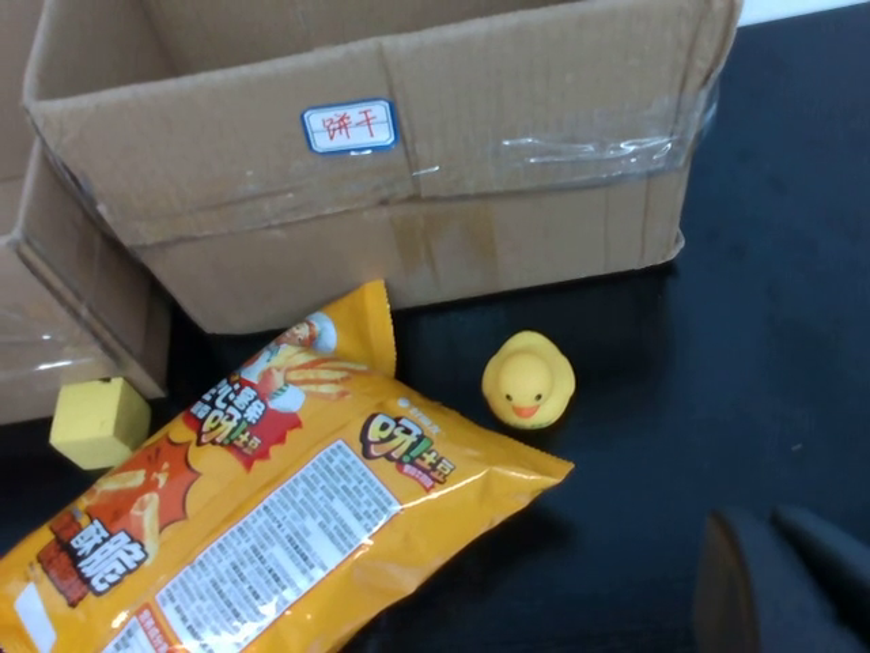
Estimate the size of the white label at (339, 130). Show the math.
True span ≈ 3.7 cm
Edges: (307, 135), (394, 122)
Span in pixels = √((394 - 307)² + (135 - 122)²) = 88 px
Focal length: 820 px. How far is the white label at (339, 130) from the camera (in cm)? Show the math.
Depth = focal length · true span / span in pixels = 820 · 3.7 / 88 = 34.5 cm
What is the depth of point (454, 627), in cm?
38.3
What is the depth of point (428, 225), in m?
0.414
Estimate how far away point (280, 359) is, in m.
0.395
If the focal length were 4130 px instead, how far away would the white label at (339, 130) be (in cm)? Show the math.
Depth = focal length · true span / span in pixels = 4130 · 3.7 / 88 = 173.6 cm
